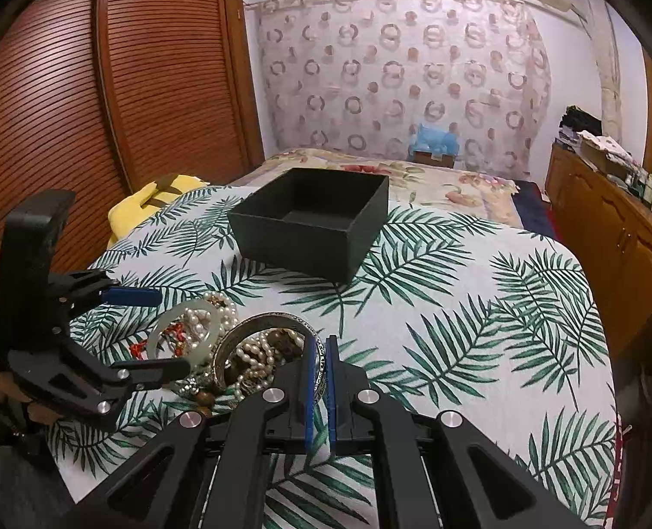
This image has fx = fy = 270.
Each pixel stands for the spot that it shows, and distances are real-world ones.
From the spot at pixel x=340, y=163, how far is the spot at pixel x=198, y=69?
Looks like 882 mm.
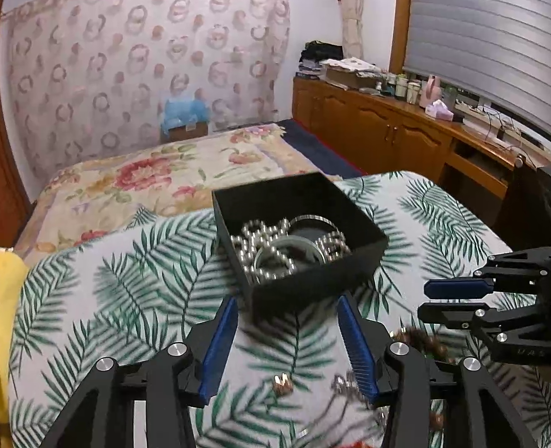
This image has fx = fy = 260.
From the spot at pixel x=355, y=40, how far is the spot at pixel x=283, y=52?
Looks like 616 mm.
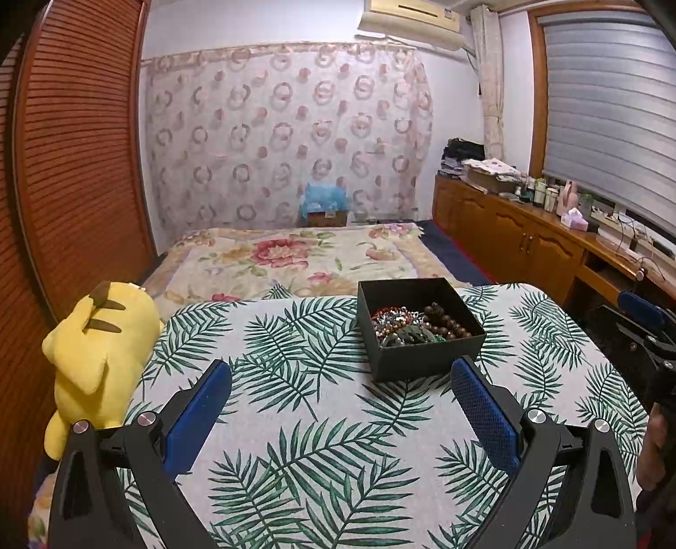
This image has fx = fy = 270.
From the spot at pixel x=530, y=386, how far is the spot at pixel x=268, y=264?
Looks like 1041 mm.
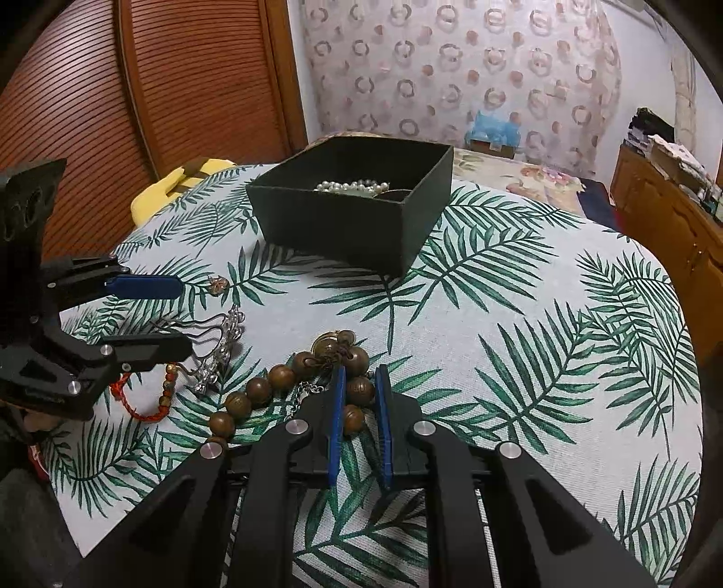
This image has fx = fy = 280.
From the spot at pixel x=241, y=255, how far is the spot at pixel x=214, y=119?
Looks like 1000 mm.
